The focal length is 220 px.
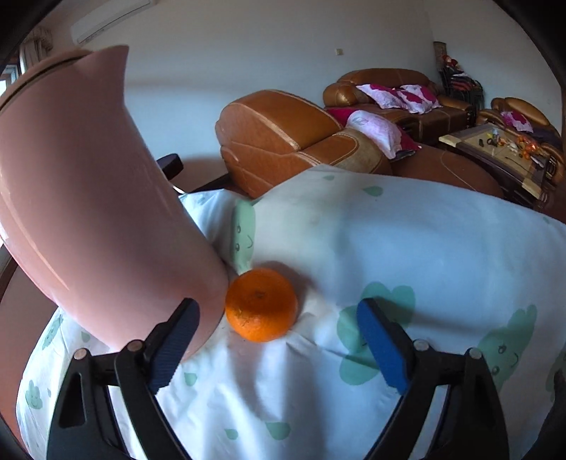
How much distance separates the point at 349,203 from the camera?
0.112 m

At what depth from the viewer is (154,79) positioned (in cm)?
123.5

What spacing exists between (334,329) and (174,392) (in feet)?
0.388

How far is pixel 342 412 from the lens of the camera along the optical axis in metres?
0.084

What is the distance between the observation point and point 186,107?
1.526m

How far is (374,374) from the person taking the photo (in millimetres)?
93

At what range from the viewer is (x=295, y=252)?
123mm

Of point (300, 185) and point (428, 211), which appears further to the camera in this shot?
point (300, 185)

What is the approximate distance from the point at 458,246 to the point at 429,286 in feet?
0.081

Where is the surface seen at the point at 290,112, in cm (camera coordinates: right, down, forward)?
(6.0, -56.4, 82.2)

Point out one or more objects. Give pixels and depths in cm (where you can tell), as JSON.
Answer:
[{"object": "big pink jug", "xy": [88, 197]}, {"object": "counter", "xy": [406, 247], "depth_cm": 9.1}, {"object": "orange", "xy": [260, 304], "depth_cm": 11.2}]

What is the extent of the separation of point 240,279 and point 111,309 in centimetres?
8.1

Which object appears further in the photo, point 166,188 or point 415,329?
point 166,188

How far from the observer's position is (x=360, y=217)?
0.105 metres

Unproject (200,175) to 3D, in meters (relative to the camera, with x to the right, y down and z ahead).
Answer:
(-0.744, -0.652, 1.971)

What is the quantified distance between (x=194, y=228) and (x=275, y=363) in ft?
0.358

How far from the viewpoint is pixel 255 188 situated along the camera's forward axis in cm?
140.1

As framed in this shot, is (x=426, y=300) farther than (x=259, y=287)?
No
